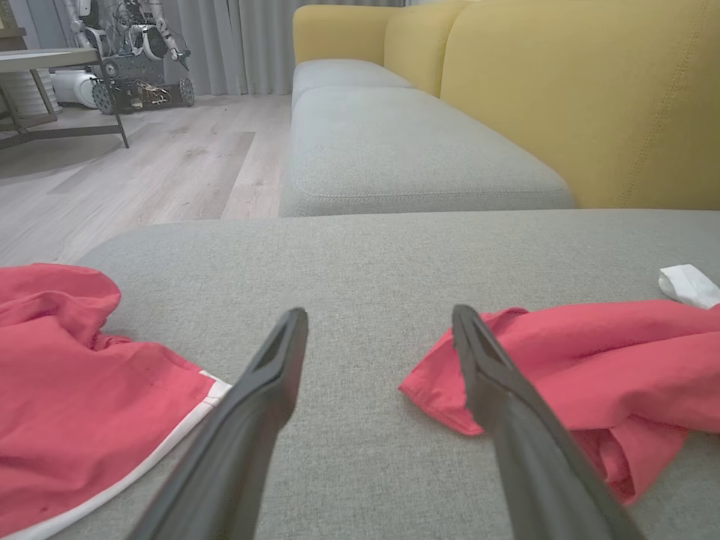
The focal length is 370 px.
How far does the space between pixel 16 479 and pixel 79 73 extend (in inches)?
140.14

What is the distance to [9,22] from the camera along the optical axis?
230.3 centimetres

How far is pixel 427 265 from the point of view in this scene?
14.02 inches

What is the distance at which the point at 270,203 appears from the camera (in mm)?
1410

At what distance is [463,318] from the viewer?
96mm

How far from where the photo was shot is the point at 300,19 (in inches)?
99.84

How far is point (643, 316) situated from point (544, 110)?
0.773 m

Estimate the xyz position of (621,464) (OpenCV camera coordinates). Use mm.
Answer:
(136, 101, 176)

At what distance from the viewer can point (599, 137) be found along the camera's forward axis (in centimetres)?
67.7

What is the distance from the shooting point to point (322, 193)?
637mm

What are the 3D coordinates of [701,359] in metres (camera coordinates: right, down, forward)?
(0.199, 0.052, 0.196)

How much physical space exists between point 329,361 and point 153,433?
0.112 metres

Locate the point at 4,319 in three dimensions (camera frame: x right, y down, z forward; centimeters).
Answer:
(-21.8, 3.0, 22.3)

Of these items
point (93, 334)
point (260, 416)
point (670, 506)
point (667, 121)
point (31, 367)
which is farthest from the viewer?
point (667, 121)

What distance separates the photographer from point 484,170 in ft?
2.254

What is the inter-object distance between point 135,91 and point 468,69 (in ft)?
8.445

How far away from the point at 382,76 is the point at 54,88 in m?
2.600

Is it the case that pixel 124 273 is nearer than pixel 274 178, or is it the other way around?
pixel 124 273

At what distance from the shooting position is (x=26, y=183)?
5.129 ft

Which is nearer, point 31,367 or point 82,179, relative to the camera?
point 31,367

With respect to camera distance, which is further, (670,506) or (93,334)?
(93,334)

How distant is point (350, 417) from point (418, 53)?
1934mm

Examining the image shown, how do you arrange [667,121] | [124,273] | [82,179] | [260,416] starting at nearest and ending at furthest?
[260,416]
[124,273]
[667,121]
[82,179]
